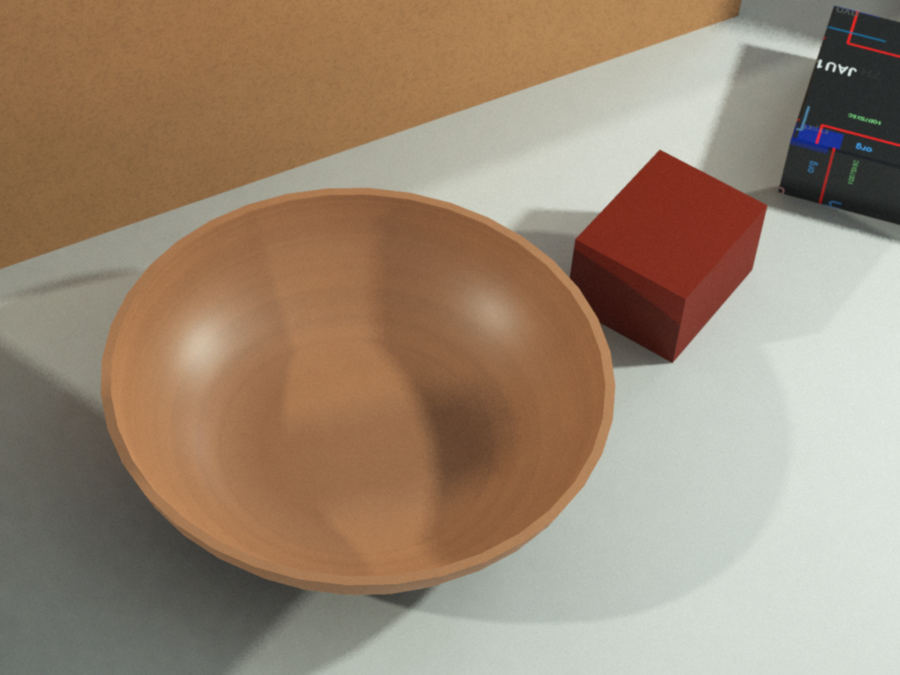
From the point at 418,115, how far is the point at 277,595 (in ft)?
0.669

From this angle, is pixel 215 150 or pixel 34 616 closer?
pixel 34 616

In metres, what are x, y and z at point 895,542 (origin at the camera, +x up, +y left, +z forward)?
(-0.063, -0.136, 0.718)

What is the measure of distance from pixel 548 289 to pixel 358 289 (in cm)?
6.4

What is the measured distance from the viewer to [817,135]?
79.4cm

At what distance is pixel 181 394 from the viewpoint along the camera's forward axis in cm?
72.3

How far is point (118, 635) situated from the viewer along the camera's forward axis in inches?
26.76

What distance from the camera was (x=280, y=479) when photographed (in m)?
0.715

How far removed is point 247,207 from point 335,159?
0.254 feet

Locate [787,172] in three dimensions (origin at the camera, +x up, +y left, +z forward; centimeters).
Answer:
(5.6, -11.5, 80.4)

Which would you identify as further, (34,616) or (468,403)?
(468,403)

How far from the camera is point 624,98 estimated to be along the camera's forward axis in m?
0.839

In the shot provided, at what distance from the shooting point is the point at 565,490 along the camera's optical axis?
68.5cm

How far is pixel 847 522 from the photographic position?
722 millimetres

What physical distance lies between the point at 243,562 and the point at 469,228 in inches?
5.84

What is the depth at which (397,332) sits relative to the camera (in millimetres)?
752
